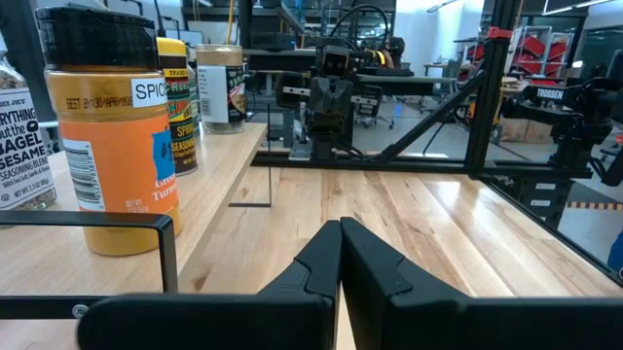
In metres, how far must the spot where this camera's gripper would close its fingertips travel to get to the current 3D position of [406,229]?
0.390

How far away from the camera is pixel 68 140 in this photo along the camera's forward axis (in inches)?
5.56

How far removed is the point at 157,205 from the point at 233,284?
8.48 inches

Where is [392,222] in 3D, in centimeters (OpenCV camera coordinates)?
(12.3, 6.9, 49.4)

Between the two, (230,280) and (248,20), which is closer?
(230,280)

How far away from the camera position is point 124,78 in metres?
0.135

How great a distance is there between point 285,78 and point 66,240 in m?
0.464

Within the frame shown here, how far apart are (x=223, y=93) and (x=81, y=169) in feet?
0.967

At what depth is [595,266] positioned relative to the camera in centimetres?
41.3

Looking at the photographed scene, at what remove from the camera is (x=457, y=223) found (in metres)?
0.500

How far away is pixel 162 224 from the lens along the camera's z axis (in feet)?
0.394

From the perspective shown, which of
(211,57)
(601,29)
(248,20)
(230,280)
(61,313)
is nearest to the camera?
(61,313)

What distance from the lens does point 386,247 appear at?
80 mm

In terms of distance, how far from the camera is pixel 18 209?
0.607ft

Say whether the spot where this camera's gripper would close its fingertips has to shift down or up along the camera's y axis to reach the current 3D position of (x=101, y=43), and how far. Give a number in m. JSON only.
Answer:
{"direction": "up", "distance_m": 0.075}

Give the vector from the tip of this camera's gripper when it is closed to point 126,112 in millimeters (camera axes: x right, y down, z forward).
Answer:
(-94, -49, 30)

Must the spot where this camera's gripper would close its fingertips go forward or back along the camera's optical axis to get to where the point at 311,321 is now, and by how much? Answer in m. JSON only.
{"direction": "back", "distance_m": 0.074}

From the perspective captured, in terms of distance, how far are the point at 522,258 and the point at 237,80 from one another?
45.0 cm

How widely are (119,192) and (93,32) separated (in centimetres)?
6.9

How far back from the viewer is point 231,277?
35.9 cm

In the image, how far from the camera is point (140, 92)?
14.2cm

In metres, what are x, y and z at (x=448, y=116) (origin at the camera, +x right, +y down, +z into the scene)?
(0.349, -0.162, 0.817)

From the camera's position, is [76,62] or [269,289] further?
[76,62]

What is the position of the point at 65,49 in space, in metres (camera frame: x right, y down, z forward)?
(-0.102, -0.053, 0.128)

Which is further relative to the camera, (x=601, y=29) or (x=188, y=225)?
(x=601, y=29)

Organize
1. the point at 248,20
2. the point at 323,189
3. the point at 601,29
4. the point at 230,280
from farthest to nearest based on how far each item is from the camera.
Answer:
the point at 601,29
the point at 248,20
the point at 323,189
the point at 230,280
